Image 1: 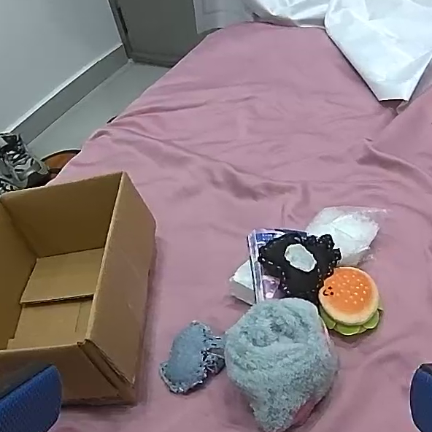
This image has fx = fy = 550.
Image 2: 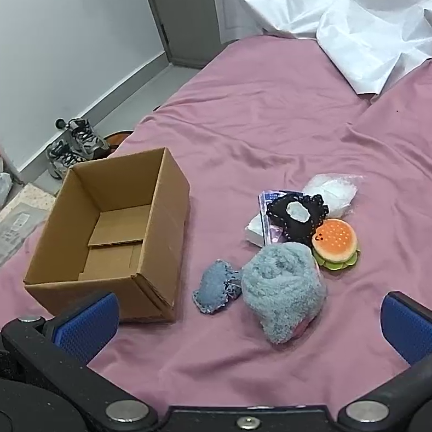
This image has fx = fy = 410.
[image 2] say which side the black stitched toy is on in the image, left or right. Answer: right
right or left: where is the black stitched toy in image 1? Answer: right
